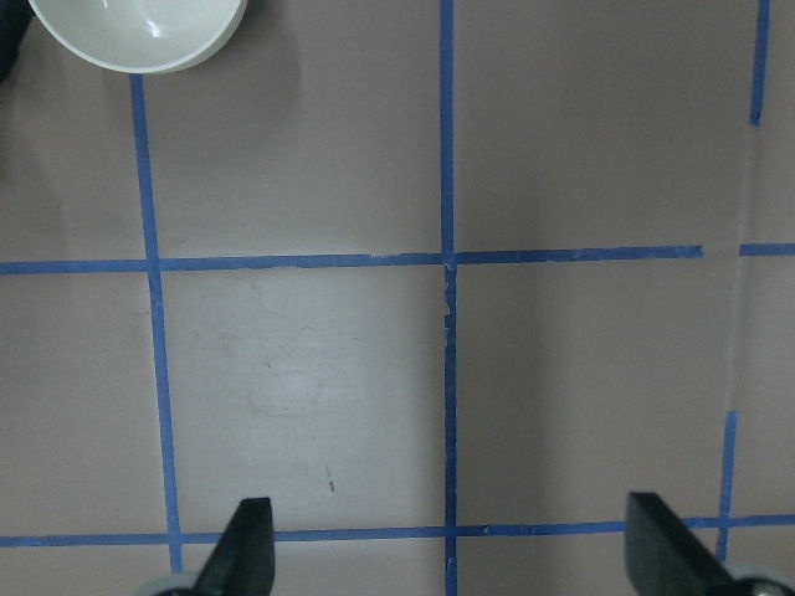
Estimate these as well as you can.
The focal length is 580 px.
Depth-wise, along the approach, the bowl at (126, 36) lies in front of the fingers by 29.2 cm.
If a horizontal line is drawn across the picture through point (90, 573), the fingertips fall above it.
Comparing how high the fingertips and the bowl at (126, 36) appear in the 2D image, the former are lower.
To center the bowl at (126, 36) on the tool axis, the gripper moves 21.9 cm left and 22.2 cm up.
